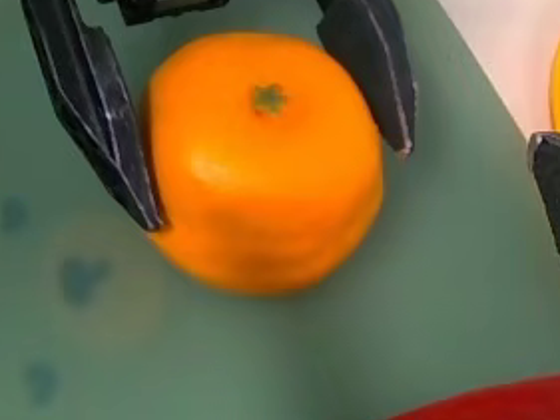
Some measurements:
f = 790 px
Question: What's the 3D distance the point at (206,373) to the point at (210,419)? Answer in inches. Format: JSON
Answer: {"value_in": 0.5}

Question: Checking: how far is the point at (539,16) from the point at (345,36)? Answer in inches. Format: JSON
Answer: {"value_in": 5.1}

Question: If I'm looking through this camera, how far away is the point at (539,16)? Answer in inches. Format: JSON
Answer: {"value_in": 12.7}

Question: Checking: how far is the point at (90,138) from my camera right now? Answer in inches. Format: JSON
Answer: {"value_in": 7.4}

